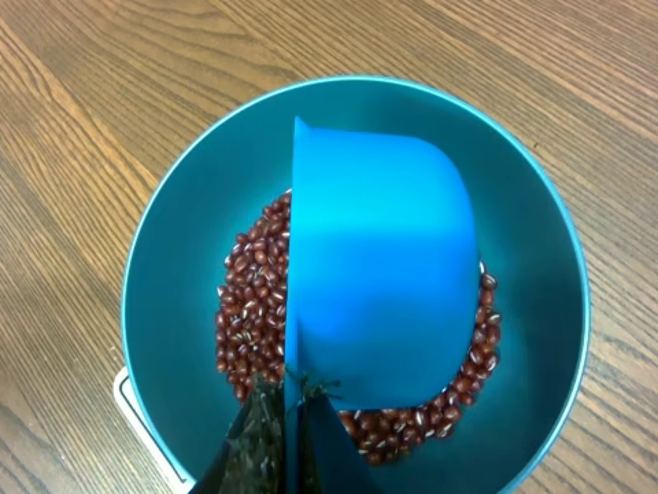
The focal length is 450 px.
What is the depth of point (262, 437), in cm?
6.8
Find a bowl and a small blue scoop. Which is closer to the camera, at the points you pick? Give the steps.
Bowl: pixel (228, 176), depth ≈ 20.9 cm
Small blue scoop: pixel (383, 276), depth ≈ 10.0 cm
Depths: 10.0 < 20.9
Closer: small blue scoop
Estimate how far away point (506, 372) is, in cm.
17.9
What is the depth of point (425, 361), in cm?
10.5
